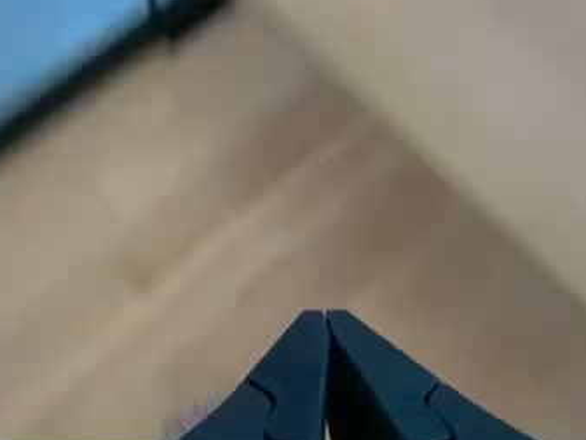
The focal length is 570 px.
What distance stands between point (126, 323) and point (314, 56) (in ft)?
0.680

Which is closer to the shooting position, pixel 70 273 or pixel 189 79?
pixel 70 273

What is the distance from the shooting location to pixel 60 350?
13.83 inches

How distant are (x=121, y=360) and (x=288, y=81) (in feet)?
0.750

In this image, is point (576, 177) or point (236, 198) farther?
point (236, 198)

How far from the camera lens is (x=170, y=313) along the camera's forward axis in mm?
362

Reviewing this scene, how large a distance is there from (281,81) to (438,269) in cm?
17.6

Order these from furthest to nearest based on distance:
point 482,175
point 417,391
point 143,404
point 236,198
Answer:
point 236,198 → point 143,404 → point 482,175 → point 417,391

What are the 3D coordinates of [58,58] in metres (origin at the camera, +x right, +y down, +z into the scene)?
(-0.175, -0.120, 0.415)

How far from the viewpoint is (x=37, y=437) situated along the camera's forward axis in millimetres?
335

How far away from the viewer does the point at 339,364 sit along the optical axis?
0.085 metres

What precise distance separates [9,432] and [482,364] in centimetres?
29.9

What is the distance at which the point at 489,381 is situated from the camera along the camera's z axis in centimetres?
35.9

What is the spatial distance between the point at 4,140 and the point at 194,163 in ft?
0.441

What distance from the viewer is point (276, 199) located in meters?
0.390

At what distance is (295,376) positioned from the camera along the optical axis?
0.075 m

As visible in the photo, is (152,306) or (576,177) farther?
(152,306)

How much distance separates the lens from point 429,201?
39.5 centimetres

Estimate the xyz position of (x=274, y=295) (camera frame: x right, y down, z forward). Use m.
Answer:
(-0.012, 0.050, 0.370)

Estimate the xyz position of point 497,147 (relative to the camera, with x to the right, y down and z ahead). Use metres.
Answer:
(0.087, -0.031, 0.246)

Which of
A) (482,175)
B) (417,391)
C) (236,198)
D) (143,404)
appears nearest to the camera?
(417,391)

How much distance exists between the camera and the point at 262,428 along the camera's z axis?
61 mm

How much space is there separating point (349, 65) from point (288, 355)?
197mm
